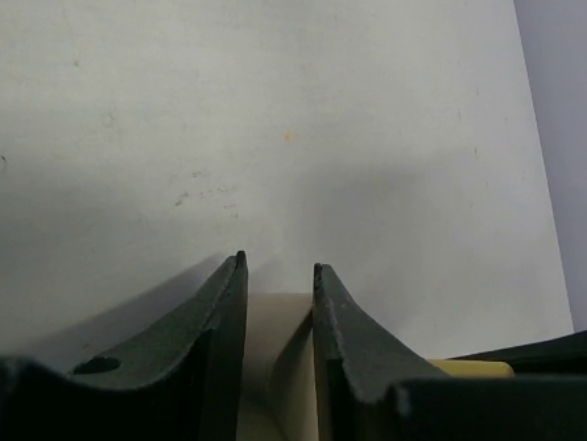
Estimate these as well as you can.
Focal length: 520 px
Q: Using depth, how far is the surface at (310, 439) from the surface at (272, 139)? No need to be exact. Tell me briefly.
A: roughly 10 centimeters
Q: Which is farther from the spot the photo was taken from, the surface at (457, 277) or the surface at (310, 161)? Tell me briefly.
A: The surface at (457, 277) is the farther one.
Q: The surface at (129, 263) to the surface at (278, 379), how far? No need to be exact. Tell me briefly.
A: The distance is about 5 centimeters.
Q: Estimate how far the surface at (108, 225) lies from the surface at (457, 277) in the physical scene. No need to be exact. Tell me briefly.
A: About 24 centimeters apart.
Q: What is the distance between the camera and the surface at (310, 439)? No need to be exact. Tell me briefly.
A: Looks like 15 centimeters.
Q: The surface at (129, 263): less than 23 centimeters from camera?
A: Yes.
